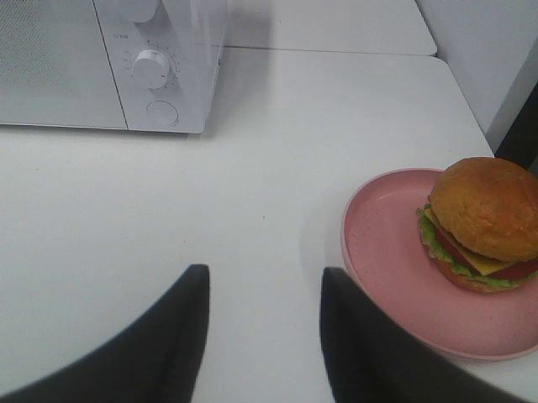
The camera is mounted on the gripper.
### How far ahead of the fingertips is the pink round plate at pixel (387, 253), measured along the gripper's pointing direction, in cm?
25.5 centimeters ahead.

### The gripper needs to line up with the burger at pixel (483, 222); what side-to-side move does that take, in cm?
That's 16.9 centimeters right.

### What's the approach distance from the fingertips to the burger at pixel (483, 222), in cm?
Around 19.0 centimeters to go.

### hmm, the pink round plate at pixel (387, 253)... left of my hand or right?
Right, as far as I can tell.

